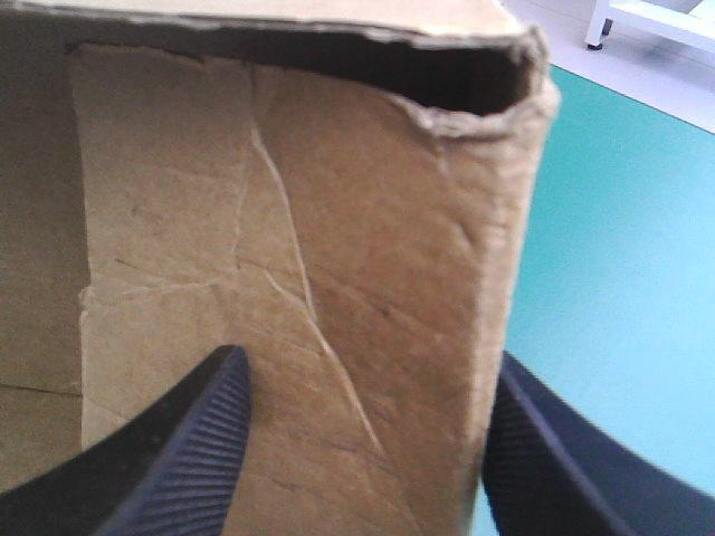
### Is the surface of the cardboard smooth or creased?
It's creased.

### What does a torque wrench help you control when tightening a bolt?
How tightly it's turned.

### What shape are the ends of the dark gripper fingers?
Tapered, with rounded tips.

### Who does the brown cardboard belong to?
The photo can't tell.

### Depth of the creased side wall @ (335,222) from the viewer, in m?
0.102

### Less than 0.057 m from the camera: is that where the spot at pixel (447,467) is?
Nope.

### I'm trying to tell which is farther from the camera, the spot at pixel (711,392) or the spot at pixel (486,468).
spot at pixel (711,392)

